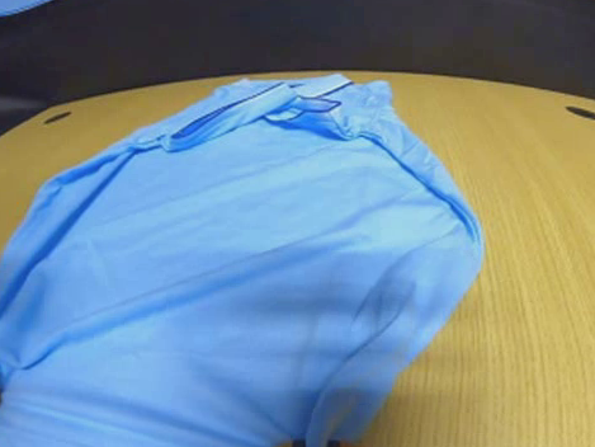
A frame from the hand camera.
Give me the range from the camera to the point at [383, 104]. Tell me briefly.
I'd estimate 17.8 inches.
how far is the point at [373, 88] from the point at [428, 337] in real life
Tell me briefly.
It comes to 17.2 inches.
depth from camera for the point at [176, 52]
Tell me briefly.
The point at [176, 52] sits about 25.4 inches away.
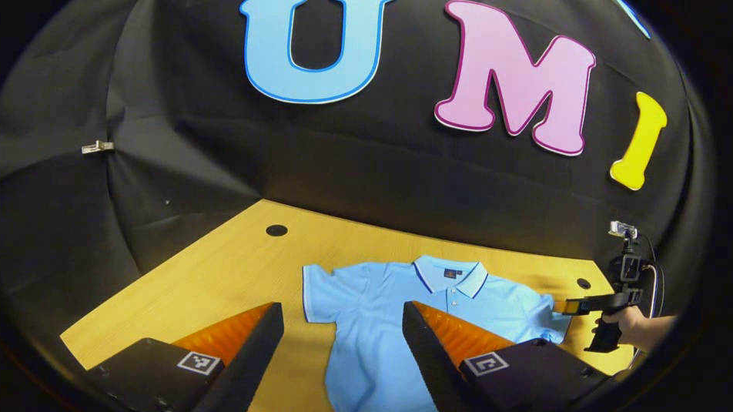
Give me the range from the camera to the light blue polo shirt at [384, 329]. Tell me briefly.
I'd estimate 13.0 inches.
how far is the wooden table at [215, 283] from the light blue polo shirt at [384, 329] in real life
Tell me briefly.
It comes to 11.7 inches.
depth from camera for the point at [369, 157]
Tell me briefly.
The point at [369, 157] sits about 19.5 inches away.
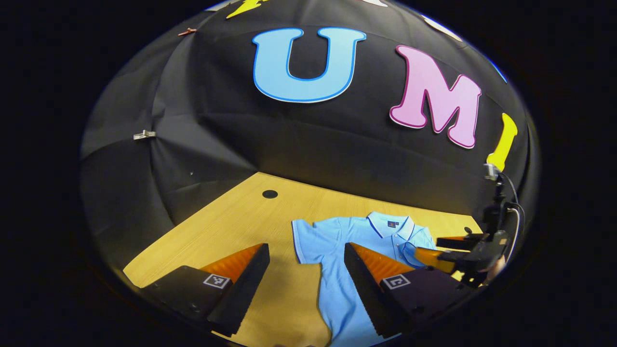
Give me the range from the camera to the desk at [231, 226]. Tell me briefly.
I'd estimate 12.9 inches.
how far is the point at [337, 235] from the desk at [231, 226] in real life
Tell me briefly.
It comes to 10.3 inches.
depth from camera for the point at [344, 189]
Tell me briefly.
The point at [344, 189] sits about 21.5 inches away.
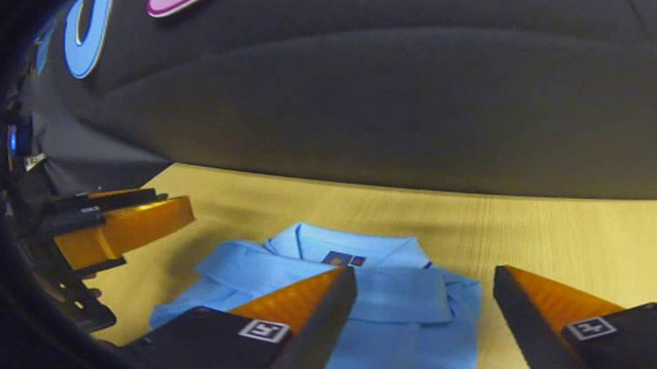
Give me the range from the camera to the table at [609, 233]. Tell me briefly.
I'd estimate 6.7 inches.
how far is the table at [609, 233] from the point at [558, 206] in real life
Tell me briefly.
It comes to 3.3 inches.
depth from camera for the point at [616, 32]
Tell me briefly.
The point at [616, 32] sits about 2.5 inches away.
